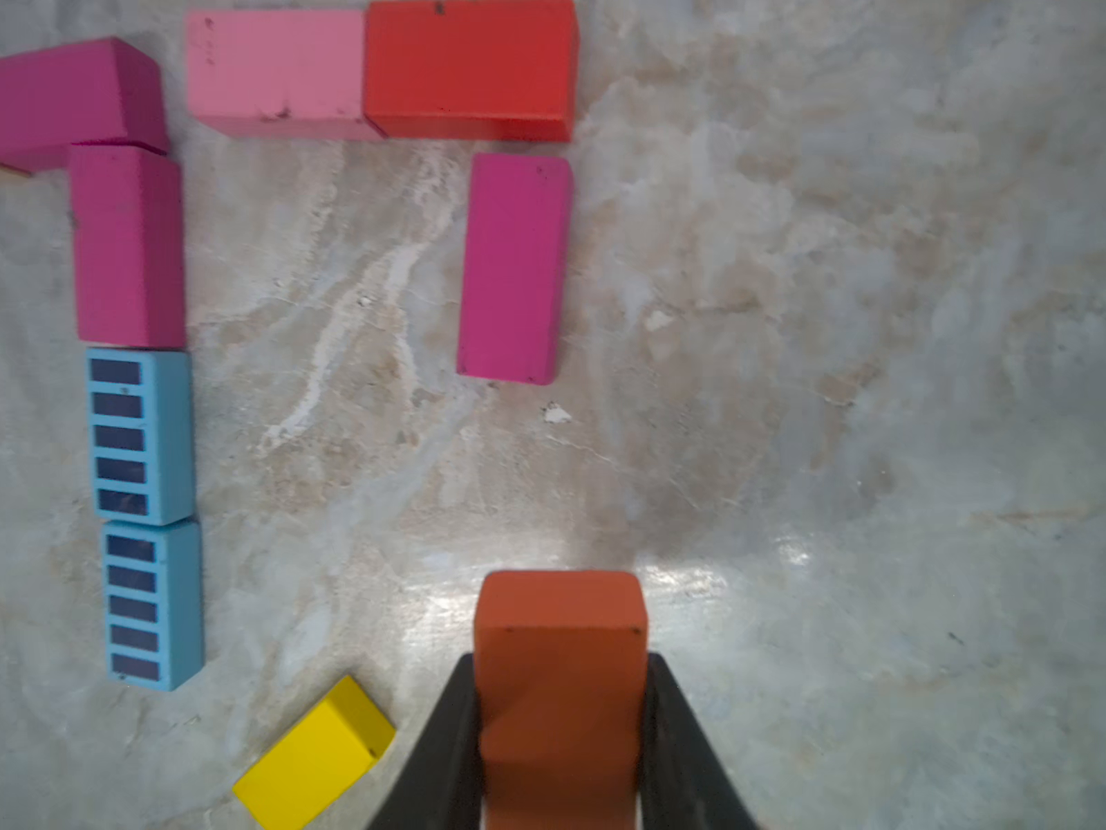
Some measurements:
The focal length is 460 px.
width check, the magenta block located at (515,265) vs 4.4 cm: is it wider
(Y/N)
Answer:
N
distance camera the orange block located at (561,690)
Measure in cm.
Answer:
The depth of the orange block located at (561,690) is 8.3 cm.
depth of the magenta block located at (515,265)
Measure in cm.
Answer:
In camera coordinates, the magenta block located at (515,265) has a depth of 13.9 cm.
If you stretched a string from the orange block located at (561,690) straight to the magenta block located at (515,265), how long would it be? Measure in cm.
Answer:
The Euclidean distance from the orange block located at (561,690) to the magenta block located at (515,265) measures 10.5 cm.
